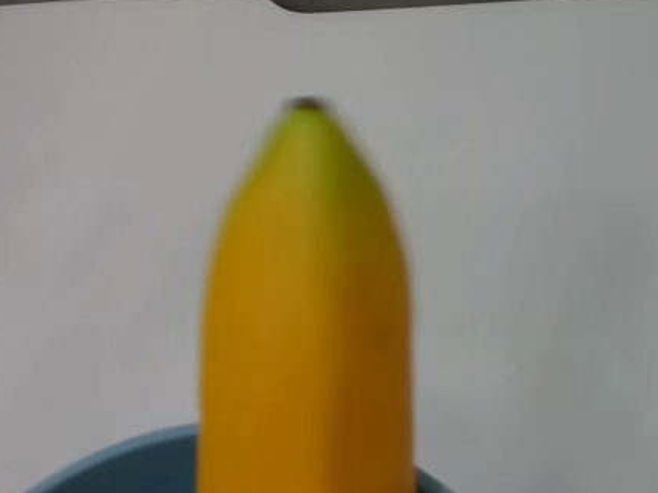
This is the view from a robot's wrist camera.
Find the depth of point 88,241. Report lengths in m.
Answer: I'd estimate 0.455 m.
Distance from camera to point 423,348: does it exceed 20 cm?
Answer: yes
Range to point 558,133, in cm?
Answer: I'd estimate 40.3 cm.
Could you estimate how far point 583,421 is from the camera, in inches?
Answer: Close to 12.4 in.
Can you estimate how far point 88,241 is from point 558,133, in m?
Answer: The distance is about 0.225 m.
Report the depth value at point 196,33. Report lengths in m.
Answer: About 0.549 m.
